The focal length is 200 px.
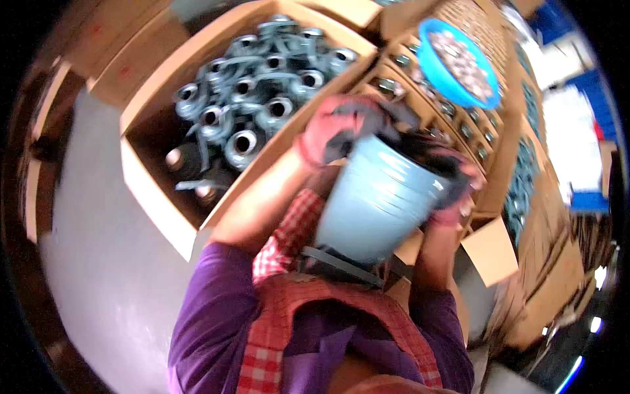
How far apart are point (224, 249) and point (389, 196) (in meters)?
0.210

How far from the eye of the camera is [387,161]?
192 millimetres

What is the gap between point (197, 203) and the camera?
1.515 ft

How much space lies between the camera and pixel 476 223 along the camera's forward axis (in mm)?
626

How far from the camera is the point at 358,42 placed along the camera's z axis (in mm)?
489

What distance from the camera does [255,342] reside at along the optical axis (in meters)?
0.145

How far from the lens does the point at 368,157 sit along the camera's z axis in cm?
20.3

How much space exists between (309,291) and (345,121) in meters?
0.194

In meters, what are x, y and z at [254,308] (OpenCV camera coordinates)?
(-0.063, 0.121, 0.195)

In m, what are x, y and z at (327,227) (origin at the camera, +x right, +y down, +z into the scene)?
(0.023, 0.042, 0.292)

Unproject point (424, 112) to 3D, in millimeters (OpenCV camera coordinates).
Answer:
(366, -282, 548)

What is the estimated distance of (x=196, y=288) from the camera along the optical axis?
0.188m

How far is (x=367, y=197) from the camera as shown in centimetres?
22.0

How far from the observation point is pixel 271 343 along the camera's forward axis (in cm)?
15.0
